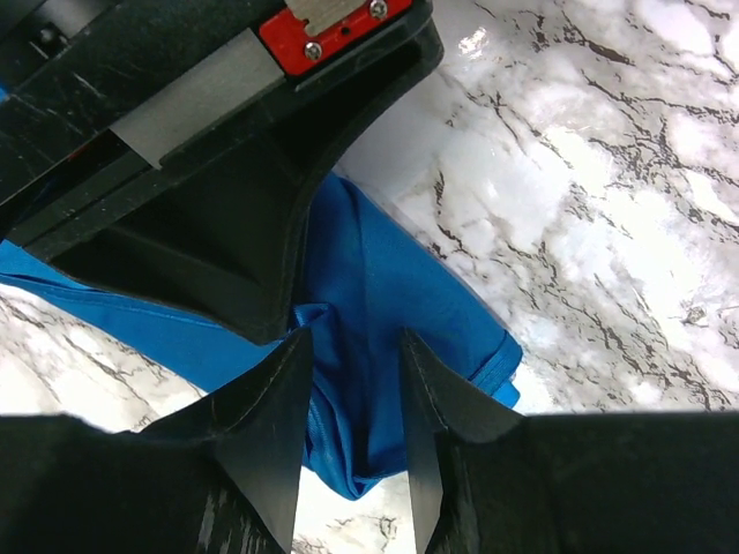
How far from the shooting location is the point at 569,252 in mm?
145

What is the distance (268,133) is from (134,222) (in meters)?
0.038

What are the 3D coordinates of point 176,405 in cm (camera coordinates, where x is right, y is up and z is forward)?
(-8.9, -5.7, 20.4)

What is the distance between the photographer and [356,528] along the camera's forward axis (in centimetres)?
20.9

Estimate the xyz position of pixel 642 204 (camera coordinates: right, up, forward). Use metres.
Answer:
(0.082, 0.023, 0.136)

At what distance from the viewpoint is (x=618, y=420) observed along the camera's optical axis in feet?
0.110

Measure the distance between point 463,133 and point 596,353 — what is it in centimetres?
8.8

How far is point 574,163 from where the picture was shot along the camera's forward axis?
5.34 inches

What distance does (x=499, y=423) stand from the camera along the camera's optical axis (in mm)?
73

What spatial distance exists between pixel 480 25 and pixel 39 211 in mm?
120

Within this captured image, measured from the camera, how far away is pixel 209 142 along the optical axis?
70mm

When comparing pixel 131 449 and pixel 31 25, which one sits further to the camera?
pixel 31 25

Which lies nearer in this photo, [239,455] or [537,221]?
[239,455]

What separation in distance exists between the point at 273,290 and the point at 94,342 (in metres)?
0.117

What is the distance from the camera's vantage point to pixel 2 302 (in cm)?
20.4

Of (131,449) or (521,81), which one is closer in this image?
(131,449)

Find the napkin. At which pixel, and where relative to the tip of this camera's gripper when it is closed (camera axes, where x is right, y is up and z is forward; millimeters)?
(375,287), offset (7, 17, 0)

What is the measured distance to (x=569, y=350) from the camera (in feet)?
0.515
